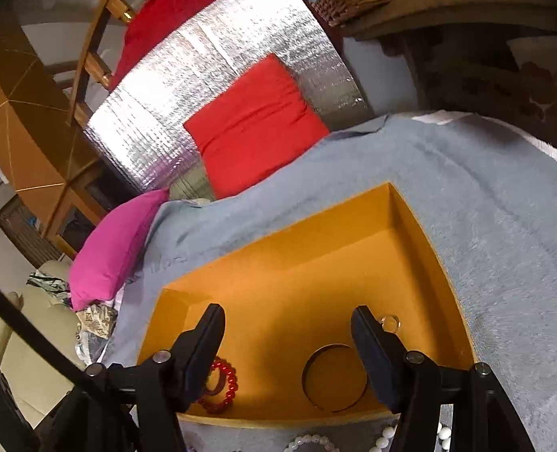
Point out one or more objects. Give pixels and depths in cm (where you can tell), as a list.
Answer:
- metal bangle [335, 380]
- small clear ring [389, 322]
- orange box [302, 241]: 28.4 cm
- red bead bracelet [228, 385]

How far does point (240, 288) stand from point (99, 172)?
971 millimetres

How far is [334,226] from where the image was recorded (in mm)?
268

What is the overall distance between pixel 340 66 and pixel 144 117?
74.4 centimetres

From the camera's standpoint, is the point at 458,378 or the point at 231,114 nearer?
the point at 458,378

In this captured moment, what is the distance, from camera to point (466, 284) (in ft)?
0.544

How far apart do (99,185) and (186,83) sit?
1.866 feet

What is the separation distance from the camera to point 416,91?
74.0cm

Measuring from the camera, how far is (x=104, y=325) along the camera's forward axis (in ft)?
1.905

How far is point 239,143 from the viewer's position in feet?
2.375

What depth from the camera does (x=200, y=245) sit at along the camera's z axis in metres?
0.536

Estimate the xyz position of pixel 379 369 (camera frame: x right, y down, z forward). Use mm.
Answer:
(35, 49, 69)

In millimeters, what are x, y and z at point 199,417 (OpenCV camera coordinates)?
(-67, 158, 152)

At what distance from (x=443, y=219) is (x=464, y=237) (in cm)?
3.5

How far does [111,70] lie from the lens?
734mm

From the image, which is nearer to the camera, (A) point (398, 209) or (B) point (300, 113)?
(A) point (398, 209)

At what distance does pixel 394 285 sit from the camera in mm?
212

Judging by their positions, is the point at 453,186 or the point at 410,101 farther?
the point at 410,101
